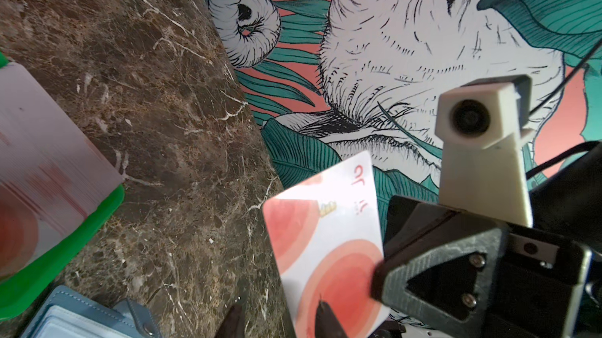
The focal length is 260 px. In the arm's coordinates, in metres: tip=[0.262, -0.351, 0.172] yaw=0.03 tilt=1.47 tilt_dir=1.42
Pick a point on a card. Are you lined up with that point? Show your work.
Card: pixel (321, 219)
Where the gripper would land if lowered straight down: (277, 315)
Gap right in the picture ≈ -0.018 m (as if seen from straight overhead; perspective puts the point's pixel right of the landing spot)
Gap up in the picture ≈ 0.019 m
Picture right, in the arm's axes = (cos(yaw), sin(yaw)) = (cos(0.03), sin(0.03)) = (1.000, 0.030)
Picture up, in the arm's axes = (-sin(yaw), cos(yaw)) = (-0.030, 1.000)
Move = gap right × picture right + gap up × picture up = -0.018 × (1.000, 0.030) + 0.019 × (-0.030, 1.000) = (-0.019, 0.018) m
New position = tip + move = (0.262, -0.351) + (-0.019, 0.018) = (0.243, -0.333) m
Length of the move = √((-0.019)² + 0.018²) = 0.026 m
Lined up (within 0.02 m)? 0.026 ≥ 0.02, so no
